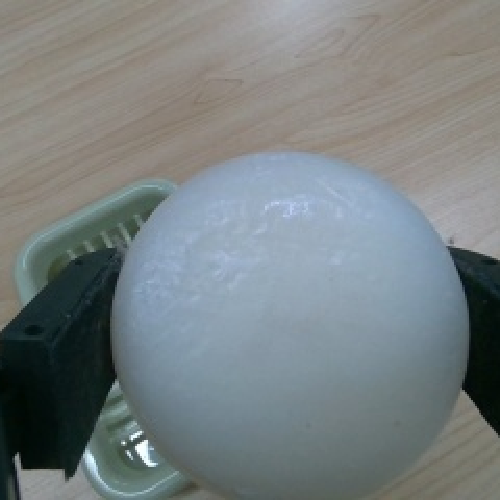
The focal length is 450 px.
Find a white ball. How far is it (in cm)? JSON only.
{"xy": [292, 328], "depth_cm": 7.1}
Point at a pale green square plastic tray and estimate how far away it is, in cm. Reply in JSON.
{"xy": [128, 471], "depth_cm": 16.4}
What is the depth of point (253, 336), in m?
0.071
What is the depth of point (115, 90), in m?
0.270
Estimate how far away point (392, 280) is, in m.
0.074
